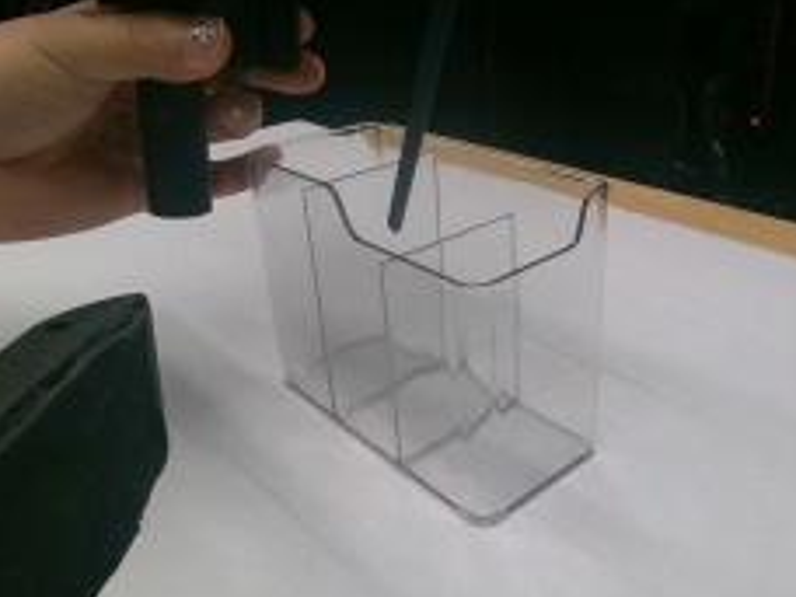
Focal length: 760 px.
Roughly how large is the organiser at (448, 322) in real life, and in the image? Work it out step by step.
Actual size ~ 12.7 cm
Edges: (416, 483), (435, 141)
Apparent size = sqrt((435 - 416)**2 + (483 - 141)**2) = 343 px
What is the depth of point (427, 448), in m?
0.25
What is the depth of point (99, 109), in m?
0.29
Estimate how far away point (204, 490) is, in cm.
26.5
